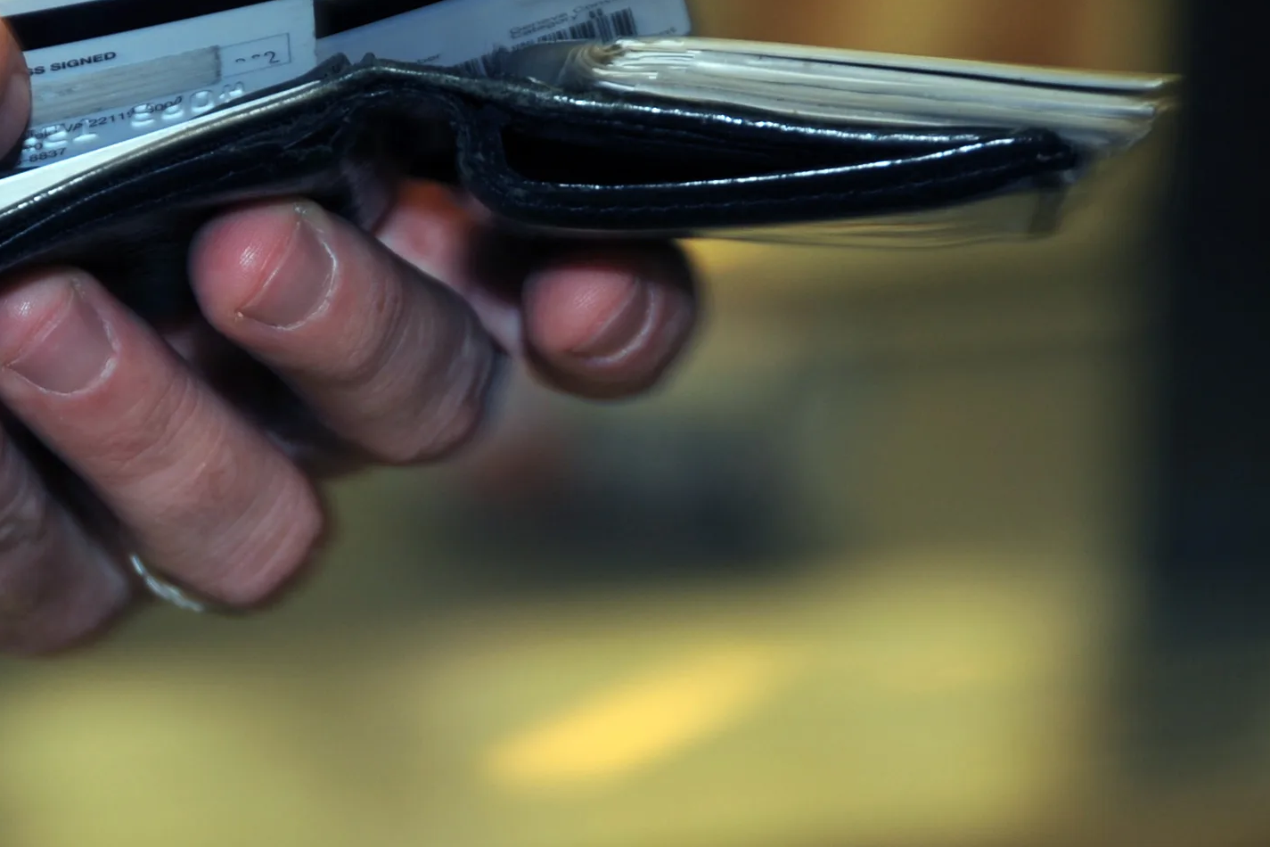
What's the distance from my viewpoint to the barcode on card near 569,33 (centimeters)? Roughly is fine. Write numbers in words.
twenty-four centimetres

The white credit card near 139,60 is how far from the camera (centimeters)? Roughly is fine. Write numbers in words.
twenty-three centimetres

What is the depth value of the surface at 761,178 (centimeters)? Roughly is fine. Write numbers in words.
twenty-one centimetres

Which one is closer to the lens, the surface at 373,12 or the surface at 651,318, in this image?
the surface at 373,12

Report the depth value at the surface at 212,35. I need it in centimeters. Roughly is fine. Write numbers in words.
twenty-three centimetres

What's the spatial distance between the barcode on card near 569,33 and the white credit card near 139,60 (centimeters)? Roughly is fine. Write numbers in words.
five centimetres

